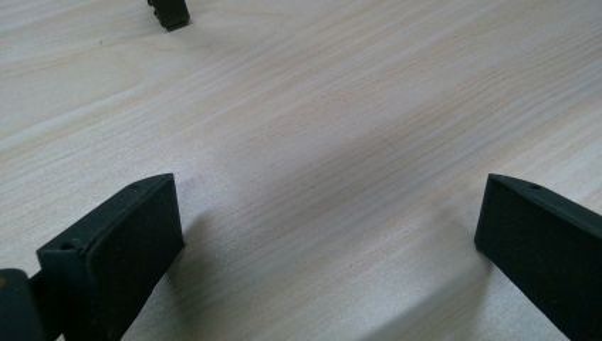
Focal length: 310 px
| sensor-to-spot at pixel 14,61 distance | 13.3 cm. |
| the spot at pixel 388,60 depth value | 13.4 cm. |
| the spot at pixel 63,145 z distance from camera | 11.6 cm. |
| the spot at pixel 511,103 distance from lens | 12.4 cm. |
